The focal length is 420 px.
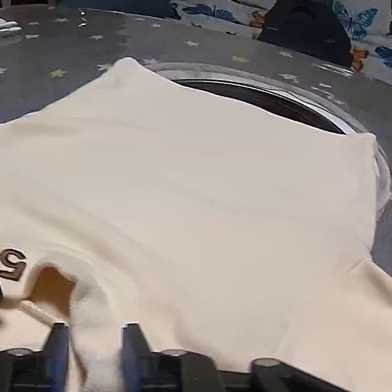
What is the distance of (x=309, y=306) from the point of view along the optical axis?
0.206 m

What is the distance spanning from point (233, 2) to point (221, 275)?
6.012ft

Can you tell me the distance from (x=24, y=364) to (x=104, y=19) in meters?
0.708

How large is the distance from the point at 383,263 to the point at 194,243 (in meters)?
0.131

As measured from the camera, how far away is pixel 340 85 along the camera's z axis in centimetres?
54.9

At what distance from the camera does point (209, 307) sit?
0.192 m

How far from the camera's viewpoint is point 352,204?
302mm

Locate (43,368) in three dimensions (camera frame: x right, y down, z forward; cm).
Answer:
(-3.6, 4.2, 9.1)

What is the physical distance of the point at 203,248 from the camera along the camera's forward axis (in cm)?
23.4

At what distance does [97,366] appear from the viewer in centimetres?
13.8

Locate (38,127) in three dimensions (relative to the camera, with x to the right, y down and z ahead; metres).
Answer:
(-0.120, -0.055, 0.307)

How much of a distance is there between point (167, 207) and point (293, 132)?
0.587 feet

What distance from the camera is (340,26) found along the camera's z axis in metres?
1.554

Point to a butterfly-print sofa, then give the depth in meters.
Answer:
(350, 13), 1.668 meters

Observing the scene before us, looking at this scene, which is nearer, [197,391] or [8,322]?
[197,391]

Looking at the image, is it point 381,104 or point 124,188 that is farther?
point 381,104

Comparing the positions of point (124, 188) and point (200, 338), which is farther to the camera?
point (124, 188)

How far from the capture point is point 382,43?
1.636m
